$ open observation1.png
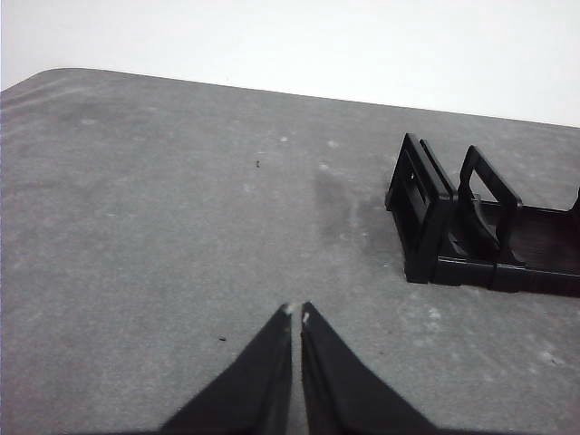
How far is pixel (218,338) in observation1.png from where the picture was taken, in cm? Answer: ~25.6 cm
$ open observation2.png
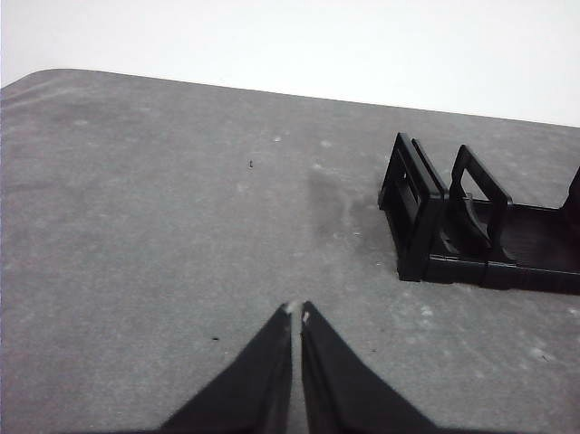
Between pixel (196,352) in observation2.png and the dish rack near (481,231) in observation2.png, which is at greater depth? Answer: the dish rack near (481,231) in observation2.png
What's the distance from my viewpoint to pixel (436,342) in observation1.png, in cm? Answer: ~27.6 cm
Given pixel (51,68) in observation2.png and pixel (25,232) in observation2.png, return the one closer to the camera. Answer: pixel (25,232) in observation2.png
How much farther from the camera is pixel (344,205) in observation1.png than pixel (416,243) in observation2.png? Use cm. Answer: 10.2 cm
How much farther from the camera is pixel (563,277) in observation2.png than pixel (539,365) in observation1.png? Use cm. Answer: 6.1 cm
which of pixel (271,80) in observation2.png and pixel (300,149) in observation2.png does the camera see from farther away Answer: pixel (271,80) in observation2.png
